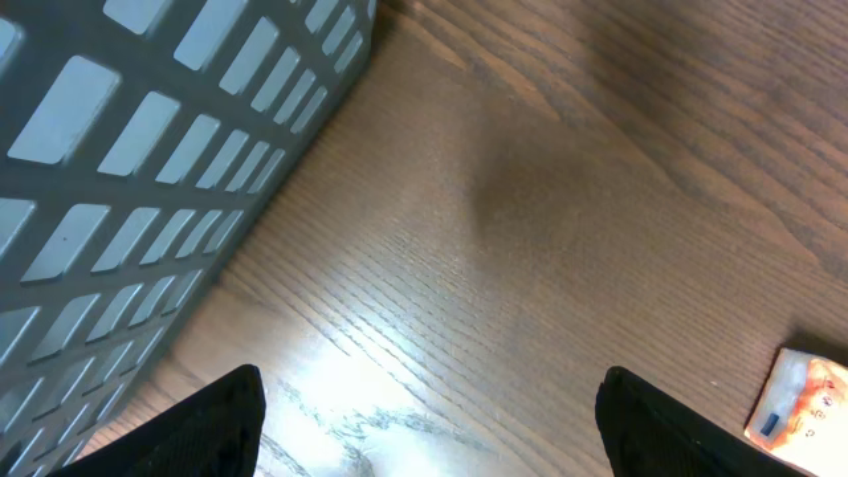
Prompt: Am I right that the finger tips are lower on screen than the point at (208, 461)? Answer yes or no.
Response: No

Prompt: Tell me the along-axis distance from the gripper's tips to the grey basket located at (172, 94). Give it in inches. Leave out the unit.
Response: 2.1

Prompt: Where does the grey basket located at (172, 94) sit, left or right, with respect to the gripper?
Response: left

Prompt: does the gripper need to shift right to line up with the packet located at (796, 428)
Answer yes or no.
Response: Yes

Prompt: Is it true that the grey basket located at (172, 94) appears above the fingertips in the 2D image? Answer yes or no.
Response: Yes

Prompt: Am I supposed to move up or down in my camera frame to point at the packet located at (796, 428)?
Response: down

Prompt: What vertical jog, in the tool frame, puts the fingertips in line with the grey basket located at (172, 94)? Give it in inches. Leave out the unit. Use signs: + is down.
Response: -2.2

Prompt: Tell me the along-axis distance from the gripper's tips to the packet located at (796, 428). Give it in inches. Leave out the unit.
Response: 3.3

